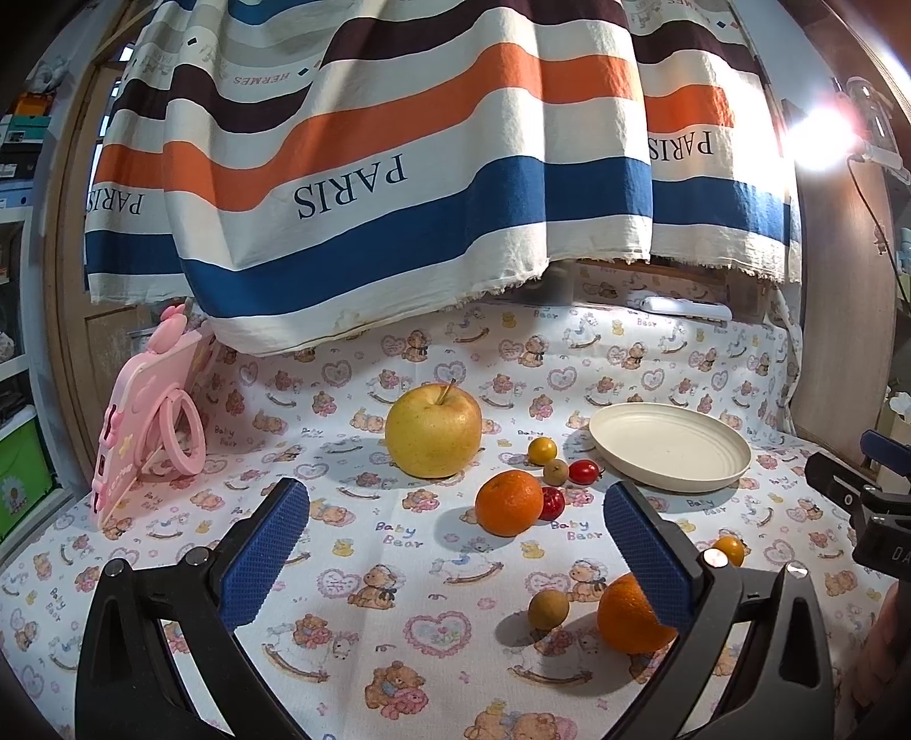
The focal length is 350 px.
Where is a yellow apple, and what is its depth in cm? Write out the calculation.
Position in the image: (434, 422)
Edge pixels: (385, 430), (480, 430)
Size in the image = 480 - 385 = 95 px
Physical size ~ 8.3 cm
Distance = focal length * physical size / size in the image = 350 * 8.3 / 95 = 30.6 cm
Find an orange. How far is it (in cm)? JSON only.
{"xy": [511, 499], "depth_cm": 22.2}
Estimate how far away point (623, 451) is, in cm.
33.4
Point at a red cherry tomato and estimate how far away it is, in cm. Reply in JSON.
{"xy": [583, 471], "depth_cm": 28.9}
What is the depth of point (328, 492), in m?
0.283
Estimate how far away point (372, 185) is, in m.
0.314
